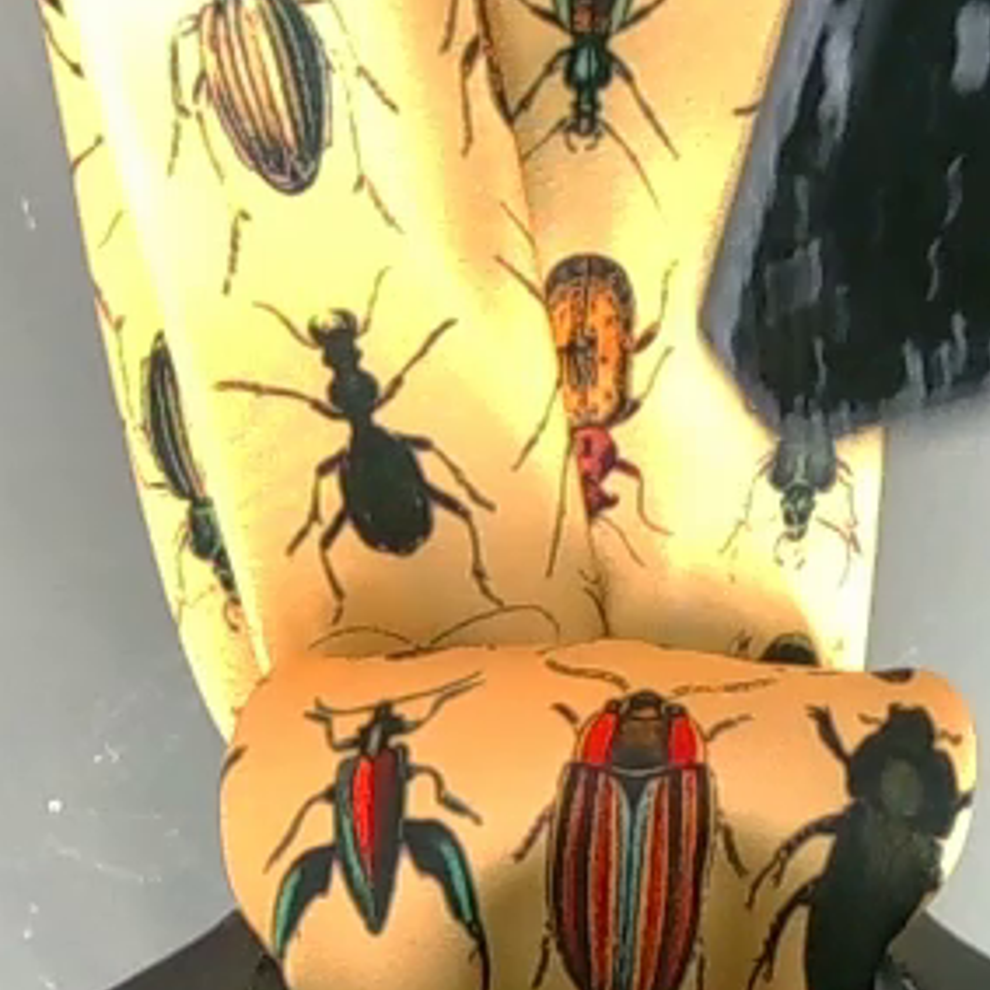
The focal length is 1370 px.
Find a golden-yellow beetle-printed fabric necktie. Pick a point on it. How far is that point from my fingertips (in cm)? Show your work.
Where the fingertips would meet: at (583, 857), depth ≈ 14.9 cm
Golden-yellow beetle-printed fabric necktie: at (582, 820), depth ≈ 9.9 cm
Ahead = object depth − fingertip depth = 9.9 − 14.9 = -5.0 cm
Right of the fingertips ≈ 0.0 cm
Down from the fingertips ≈ -0.9 cm
Total distance = √(ahead² + right² + down²) = √((-5.0)² + 0.0² + (-0.9)²) = 5.1 cm
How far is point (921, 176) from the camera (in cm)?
7.4
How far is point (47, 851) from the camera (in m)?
0.15
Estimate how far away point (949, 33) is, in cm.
6.8
